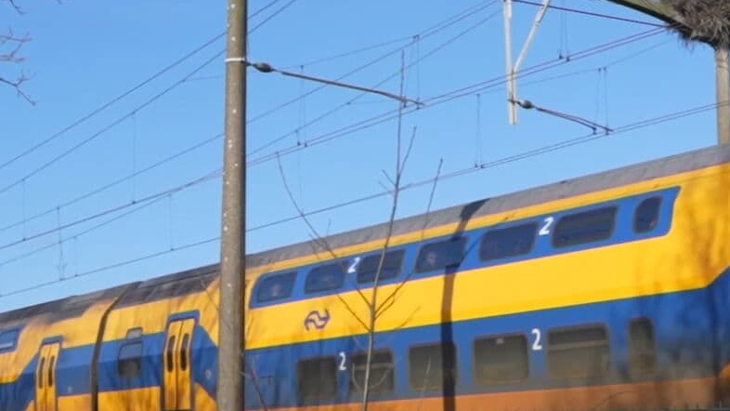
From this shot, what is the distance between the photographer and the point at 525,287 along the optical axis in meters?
17.3

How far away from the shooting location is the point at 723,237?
50.2 feet

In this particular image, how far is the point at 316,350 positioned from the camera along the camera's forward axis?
67.1 ft

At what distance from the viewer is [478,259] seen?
18145mm

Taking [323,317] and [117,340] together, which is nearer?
[323,317]

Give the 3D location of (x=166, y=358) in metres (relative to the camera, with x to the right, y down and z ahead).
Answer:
(-2.96, 2.28, 23.93)

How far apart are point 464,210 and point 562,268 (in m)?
2.53

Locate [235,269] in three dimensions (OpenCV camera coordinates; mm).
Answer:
(-1292, 633, 15926)

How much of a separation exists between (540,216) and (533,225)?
127 millimetres

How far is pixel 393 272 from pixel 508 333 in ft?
9.24

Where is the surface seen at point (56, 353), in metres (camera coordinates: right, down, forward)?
(-5.29, 2.53, 27.54)

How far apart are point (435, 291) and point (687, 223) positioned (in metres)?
3.99

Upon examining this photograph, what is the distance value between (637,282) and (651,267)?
22 cm

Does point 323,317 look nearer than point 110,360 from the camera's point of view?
Yes

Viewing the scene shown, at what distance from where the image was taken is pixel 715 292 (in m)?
15.2

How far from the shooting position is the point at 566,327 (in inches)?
657

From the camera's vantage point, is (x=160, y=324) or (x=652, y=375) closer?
(x=652, y=375)

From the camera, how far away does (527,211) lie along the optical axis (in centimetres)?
1789

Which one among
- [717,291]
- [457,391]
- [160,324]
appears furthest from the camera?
[160,324]

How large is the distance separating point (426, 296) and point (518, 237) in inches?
65.9

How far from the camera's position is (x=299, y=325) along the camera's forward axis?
827 inches

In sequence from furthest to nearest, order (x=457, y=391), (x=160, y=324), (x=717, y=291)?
1. (x=160, y=324)
2. (x=457, y=391)
3. (x=717, y=291)

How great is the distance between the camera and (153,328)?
2442 cm
